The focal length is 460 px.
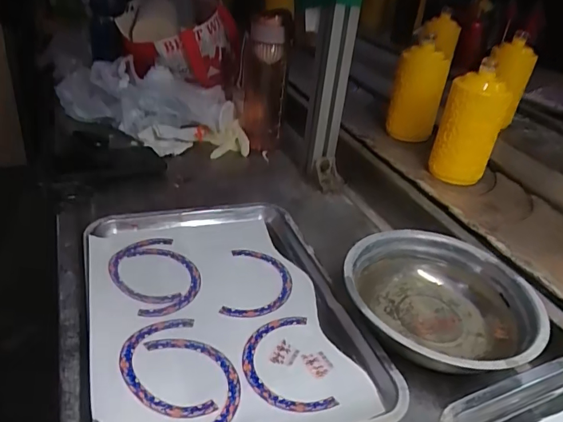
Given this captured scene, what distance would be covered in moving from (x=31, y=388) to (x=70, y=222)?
569 millimetres

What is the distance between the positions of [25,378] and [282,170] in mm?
737

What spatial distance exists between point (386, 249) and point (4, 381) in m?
0.918

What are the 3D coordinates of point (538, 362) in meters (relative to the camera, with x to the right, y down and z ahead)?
(0.226, 0.134, 0.403)

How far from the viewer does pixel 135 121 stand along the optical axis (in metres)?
0.759

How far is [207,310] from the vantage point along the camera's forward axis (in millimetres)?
481

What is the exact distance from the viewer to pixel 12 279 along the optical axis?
1872 mm

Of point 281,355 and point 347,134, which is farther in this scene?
point 347,134

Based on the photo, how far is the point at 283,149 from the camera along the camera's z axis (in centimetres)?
82.9

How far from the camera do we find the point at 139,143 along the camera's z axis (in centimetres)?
74.9

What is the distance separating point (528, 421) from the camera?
36.5 centimetres

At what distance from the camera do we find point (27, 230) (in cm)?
180.5

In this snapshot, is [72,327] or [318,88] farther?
[318,88]

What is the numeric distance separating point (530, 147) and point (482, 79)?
12.25 inches

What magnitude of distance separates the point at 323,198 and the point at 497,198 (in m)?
0.268

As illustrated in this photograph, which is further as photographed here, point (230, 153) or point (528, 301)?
point (230, 153)

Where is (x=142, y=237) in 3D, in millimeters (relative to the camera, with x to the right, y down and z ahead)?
(-172, 33, 564)

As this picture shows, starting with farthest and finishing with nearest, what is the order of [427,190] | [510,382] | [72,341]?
[427,190], [72,341], [510,382]

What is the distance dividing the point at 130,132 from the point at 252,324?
436 mm

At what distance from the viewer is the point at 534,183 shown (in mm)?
754

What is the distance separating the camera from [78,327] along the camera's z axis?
43.3 cm

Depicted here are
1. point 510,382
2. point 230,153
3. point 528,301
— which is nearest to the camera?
point 510,382

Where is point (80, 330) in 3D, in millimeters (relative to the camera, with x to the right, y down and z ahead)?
(-189, 113, 430)
